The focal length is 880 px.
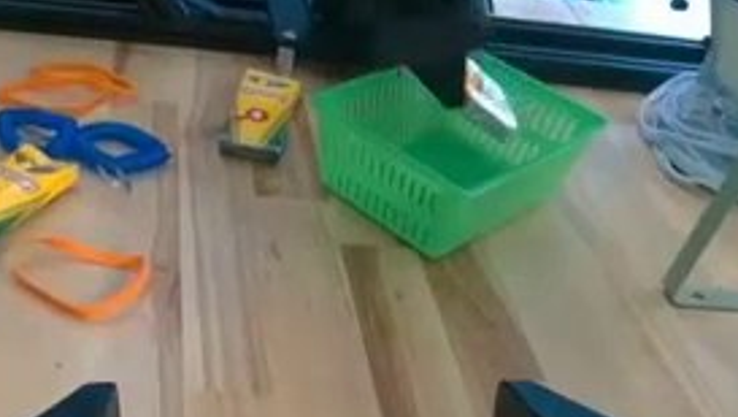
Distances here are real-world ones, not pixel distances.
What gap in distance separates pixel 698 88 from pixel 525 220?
0.663 feet

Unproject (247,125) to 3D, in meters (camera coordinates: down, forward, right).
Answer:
(-0.051, 0.542, -0.077)

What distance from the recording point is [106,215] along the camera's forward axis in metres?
0.46

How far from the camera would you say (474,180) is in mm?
567

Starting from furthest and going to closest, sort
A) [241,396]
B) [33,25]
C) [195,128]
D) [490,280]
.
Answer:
[33,25], [195,128], [490,280], [241,396]

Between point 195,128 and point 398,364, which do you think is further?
point 195,128

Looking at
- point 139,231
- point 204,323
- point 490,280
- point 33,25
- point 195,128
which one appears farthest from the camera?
point 33,25

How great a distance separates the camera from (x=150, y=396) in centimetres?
36.3

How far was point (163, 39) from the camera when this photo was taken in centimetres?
62.8

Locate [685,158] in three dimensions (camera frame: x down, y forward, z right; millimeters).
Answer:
(-32, 635, 211)

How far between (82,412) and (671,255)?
505 millimetres

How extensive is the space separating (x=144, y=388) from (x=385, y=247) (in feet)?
0.56

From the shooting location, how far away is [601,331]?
47.4cm

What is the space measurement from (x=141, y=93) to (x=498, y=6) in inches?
14.33

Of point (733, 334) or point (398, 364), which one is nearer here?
point (398, 364)

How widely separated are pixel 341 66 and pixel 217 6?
0.334 ft

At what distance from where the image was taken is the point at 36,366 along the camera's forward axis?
1.184ft

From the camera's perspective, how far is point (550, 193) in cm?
55.3

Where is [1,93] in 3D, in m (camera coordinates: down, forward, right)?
(-0.073, 0.530, -0.232)

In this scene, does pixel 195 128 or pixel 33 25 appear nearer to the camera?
pixel 195 128

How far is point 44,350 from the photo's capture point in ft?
1.21

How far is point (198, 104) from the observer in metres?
0.57

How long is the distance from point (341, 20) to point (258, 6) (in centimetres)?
7.0
